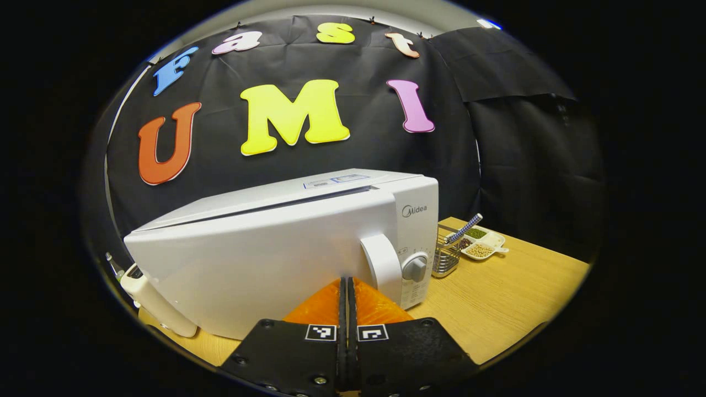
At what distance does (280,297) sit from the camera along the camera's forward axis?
4.93 inches

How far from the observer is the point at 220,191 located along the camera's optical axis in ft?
1.37

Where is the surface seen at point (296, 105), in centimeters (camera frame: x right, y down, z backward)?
(-18.1, -35.7, -47.7)

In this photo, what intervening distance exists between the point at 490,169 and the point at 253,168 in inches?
40.09

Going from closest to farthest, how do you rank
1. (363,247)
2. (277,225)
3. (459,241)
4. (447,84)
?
(277,225) → (363,247) → (459,241) → (447,84)

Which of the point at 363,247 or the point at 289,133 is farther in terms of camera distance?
the point at 289,133

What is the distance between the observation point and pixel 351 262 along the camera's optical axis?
0.14m

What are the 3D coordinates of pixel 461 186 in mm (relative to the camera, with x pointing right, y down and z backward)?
(513, -80, -710)

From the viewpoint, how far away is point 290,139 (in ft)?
1.61

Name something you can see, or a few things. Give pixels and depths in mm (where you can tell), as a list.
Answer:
- control dial (414, 268): 178 mm
- white curved handle (380, 267): 123 mm
- pale wooden worktop (497, 298)
- boxy white microwave oven (287, 242): 118 mm
- white toaster (151, 302)
- small wire basket (446, 259)

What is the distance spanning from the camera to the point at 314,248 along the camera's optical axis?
0.411 feet

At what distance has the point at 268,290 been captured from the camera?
0.395 feet

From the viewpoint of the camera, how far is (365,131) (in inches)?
22.28

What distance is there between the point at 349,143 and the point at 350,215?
48.6cm

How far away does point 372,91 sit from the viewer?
0.56 meters

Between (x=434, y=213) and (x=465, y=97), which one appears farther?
(x=465, y=97)

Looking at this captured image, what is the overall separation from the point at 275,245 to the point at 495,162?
3.146 feet

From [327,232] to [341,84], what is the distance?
64.9cm
